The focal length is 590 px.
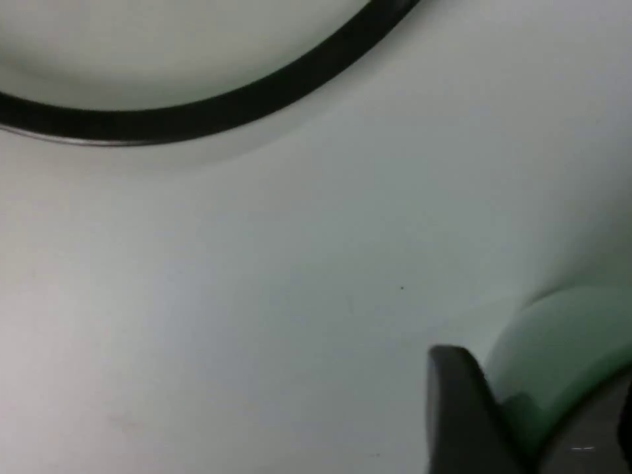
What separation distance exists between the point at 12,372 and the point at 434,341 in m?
0.126

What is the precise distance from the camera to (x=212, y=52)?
0.494 feet

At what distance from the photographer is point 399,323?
0.167 meters

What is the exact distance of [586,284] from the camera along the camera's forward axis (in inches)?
6.34

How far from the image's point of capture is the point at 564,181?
157 mm

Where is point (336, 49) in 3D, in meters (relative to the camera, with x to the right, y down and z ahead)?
(0.005, -0.044, 0.140)

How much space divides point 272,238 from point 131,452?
0.261ft

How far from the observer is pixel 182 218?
167 mm

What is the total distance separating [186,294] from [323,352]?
0.043 m

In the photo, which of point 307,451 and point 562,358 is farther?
point 307,451

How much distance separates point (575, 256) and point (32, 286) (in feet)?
0.503

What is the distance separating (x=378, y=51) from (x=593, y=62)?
0.055 m

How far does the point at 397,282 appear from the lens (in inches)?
6.52

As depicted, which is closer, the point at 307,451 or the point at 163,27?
the point at 163,27

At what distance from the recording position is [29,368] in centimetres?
17.9

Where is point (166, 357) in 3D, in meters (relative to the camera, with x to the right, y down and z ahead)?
(-0.044, 0.035, 0.175)

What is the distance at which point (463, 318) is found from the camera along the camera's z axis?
16.6 cm

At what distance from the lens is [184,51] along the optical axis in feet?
0.496

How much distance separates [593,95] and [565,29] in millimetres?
18

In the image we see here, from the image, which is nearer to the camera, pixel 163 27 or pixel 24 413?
pixel 163 27

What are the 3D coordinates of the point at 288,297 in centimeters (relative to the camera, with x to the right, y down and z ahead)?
(-0.8, 1.7, 16.9)
